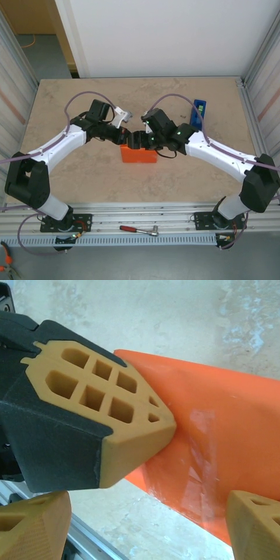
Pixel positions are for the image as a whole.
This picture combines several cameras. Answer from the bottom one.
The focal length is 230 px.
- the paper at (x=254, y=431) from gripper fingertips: 5 centimeters
